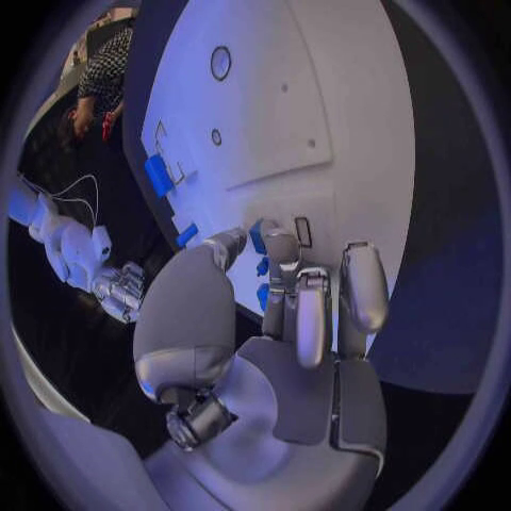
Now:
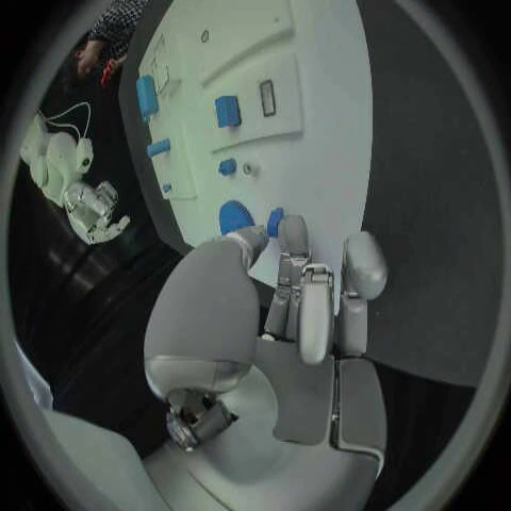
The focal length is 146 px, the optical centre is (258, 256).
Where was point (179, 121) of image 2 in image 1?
[201, 210]
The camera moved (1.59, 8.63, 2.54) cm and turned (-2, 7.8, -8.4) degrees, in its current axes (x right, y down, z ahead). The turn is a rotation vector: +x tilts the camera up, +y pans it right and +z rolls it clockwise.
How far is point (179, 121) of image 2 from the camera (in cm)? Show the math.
Same point in image 1: (201, 210)
Lens distortion: too large to triangulate
Depth: about 16.5 cm
